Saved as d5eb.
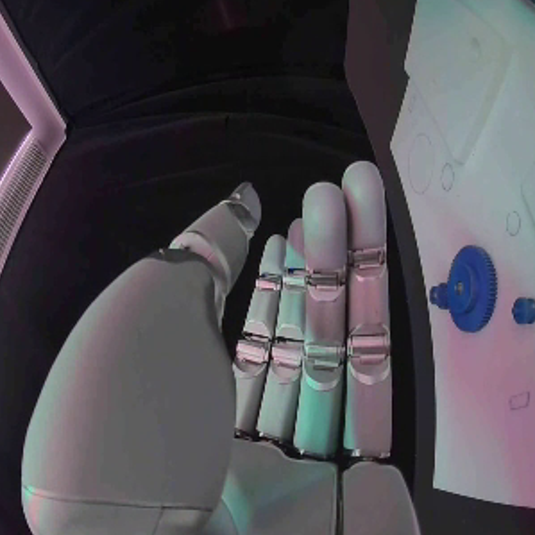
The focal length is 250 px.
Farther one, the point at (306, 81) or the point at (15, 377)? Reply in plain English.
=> The point at (306, 81), by depth.
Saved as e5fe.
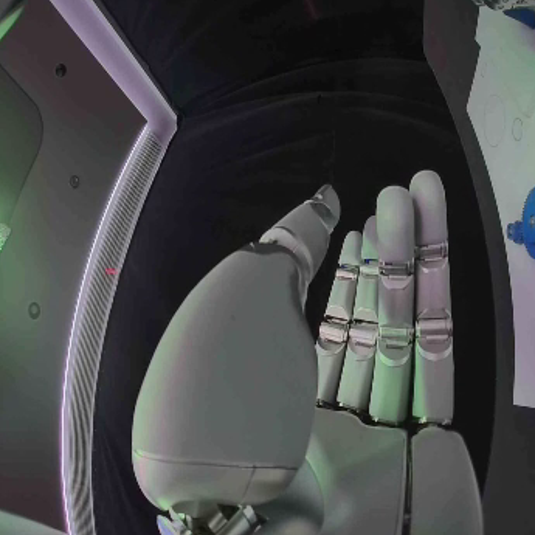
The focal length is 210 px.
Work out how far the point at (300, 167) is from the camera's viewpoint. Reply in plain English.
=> Close to 75.9 centimeters.
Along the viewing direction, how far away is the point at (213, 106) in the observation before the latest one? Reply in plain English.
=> Close to 100.6 centimeters.
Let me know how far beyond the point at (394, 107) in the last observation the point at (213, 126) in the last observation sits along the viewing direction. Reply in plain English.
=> Around 61.7 centimeters, I think.
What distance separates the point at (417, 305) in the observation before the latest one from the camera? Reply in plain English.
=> Around 28.6 centimeters.
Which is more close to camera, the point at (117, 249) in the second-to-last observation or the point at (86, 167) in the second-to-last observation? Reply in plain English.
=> the point at (117, 249) in the second-to-last observation
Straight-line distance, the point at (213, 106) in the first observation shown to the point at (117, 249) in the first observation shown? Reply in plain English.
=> My estimate is 67.2 centimeters.
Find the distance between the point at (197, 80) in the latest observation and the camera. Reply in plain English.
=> The depth is 135.2 centimeters.
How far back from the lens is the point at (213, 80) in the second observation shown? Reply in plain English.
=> 131.3 centimeters, roughly.
